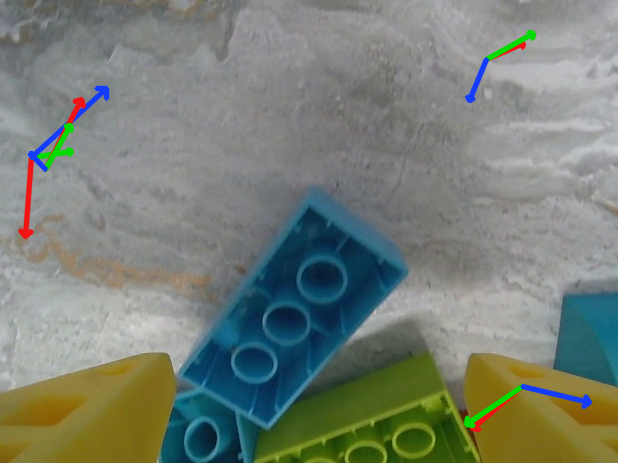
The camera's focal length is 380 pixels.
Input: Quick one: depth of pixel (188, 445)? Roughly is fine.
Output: 5 in, roughly.
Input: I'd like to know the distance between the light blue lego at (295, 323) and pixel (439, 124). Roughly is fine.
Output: Approximately 3 in.
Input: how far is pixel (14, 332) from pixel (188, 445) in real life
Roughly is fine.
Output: Straight line: 3 in.
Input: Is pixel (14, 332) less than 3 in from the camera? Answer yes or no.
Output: no
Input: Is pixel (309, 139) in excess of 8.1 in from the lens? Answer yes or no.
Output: no
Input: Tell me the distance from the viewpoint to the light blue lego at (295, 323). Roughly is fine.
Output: 4 in or so.
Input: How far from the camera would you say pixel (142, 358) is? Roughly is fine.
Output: Looks like 3 in.
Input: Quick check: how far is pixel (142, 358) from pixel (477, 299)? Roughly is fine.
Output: Best guess: 4 in.
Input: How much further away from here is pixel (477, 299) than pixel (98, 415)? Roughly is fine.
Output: I'd say 2 in.
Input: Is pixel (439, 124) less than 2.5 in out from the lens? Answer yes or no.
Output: no
